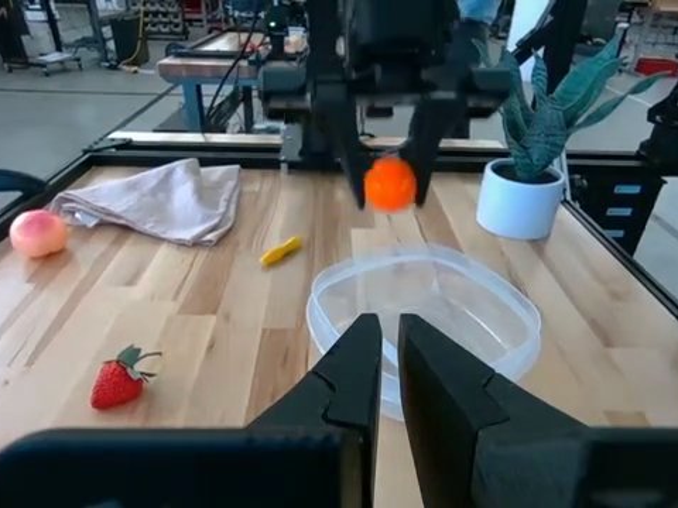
How far is the surface at (640,23) to the surface at (129,165)? Answer: 16.5 ft
distance camera the surface at (129,165) Answer: 2.4 ft
What's the range from the camera to the surface at (640,23)? Answer: 13.5 ft
